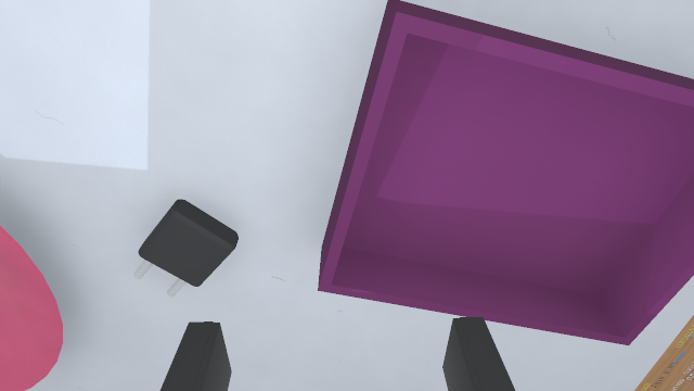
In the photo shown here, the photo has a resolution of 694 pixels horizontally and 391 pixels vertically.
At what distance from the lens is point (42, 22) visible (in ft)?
0.517

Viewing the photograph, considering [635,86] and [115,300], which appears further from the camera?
[115,300]

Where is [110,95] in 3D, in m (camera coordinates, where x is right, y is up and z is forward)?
(-0.097, 0.041, 0.173)

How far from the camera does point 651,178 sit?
18.9cm

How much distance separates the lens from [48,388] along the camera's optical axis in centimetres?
28.1

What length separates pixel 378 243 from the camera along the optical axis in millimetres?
210

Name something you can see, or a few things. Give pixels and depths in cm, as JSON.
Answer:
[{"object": "tray", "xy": [514, 180], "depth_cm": 19.0}, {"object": "plug", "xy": [187, 246], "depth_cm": 19.7}]

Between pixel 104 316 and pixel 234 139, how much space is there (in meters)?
0.144

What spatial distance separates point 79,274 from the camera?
226mm

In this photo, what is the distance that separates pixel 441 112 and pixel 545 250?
0.095 m

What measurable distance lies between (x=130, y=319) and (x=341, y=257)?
0.446 feet

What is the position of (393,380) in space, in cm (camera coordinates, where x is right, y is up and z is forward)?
(3.0, -12.0, 27.5)

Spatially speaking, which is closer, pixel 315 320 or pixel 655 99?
pixel 655 99

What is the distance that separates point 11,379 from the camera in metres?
0.251

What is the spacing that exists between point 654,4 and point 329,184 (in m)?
0.142

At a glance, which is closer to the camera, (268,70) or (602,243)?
(268,70)

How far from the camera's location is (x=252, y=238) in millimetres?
212

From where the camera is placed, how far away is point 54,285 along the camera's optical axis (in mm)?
230
